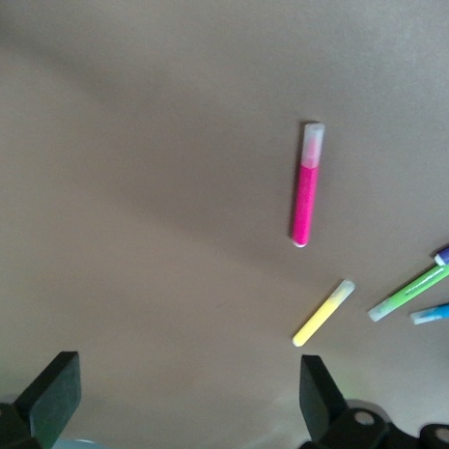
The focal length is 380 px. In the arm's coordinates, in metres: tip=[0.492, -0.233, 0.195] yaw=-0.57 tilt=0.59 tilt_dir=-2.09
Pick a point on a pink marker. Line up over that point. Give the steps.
Pink marker: pixel (307, 188)
Spot straight below the gripper: (190, 160)
Offset right in the image ≈ 0.104 m
Offset up in the image ≈ -0.028 m
Image right, in the arm's axes = (cos(yaw), sin(yaw)) = (cos(-0.57), sin(-0.57)) = (0.842, -0.540)
Image up, in the arm's axes = (-sin(yaw), cos(yaw)) = (0.540, 0.842)
Move = offset right · image right + offset up · image up = 0.104 · (0.842, -0.540) + (-0.028) · (0.540, 0.842) = (0.072, -0.080) m
Goal = tip + move = (0.492, -0.233) + (0.072, -0.080) = (0.564, -0.313) m
Length of the move = √(0.072² + (-0.080)²) = 0.108 m
Already lined up (within 0.02 m)? 0.108 ≥ 0.02, so no
